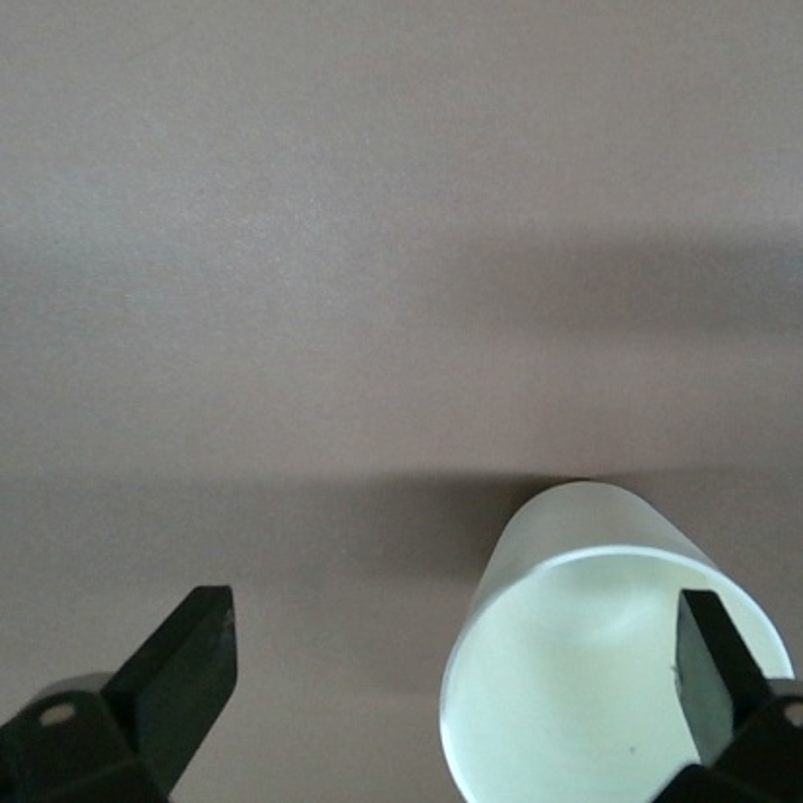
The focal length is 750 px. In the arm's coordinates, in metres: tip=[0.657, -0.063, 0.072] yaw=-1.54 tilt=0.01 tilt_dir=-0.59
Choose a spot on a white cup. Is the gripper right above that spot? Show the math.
White cup: pixel (606, 739)
Where the gripper would land: (455, 630)
Gap right in the image ≈ 0.038 m
Gap up in the image ≈ -0.048 m
Image right, in the arm's axes = (cos(yaw), sin(yaw)) = (cos(-1.54), sin(-1.54)) = (0.031, -1.000)
Image up, in the arm's axes = (-sin(yaw), cos(yaw)) = (1.000, 0.031)
Move = gap right × image right + gap up × image up = 0.038 × (0.031, -1.000) + (-0.048) × (1.000, 0.031) = (-0.047, -0.039) m
Target = tip + move = (0.657, -0.063) + (-0.047, -0.039) = (0.610, -0.102) m
Distance to move = √((-0.047)² + (-0.039)²) = 0.061 m
Lined up (within 0.02 m)? 0.061 ≥ 0.02, so no
